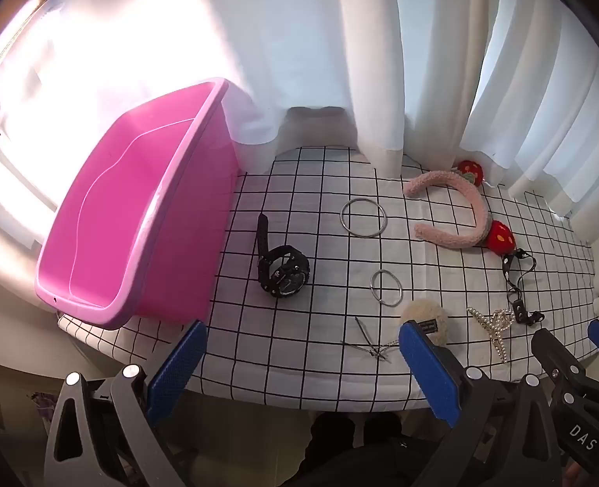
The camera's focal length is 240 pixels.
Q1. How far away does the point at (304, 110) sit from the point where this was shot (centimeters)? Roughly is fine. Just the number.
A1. 38

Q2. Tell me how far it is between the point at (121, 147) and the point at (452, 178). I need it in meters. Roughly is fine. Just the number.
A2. 0.61

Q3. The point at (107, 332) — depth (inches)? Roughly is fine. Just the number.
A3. 12

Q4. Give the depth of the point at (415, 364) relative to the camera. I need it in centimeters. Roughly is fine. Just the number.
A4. 9

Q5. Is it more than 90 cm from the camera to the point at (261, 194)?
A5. nope

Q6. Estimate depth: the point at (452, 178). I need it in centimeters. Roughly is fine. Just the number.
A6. 35

